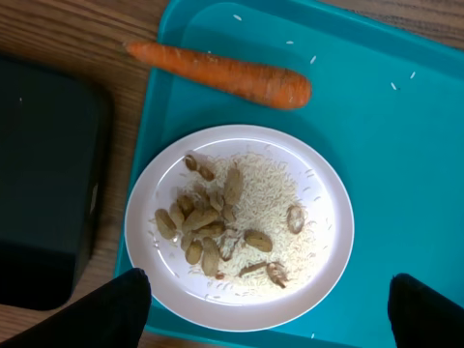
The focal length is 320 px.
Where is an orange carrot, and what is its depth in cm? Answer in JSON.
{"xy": [273, 86], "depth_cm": 21.8}
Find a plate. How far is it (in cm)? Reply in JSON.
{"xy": [213, 304], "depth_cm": 28.8}
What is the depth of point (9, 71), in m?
0.23
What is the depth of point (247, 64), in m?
0.22
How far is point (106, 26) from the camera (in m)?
0.23
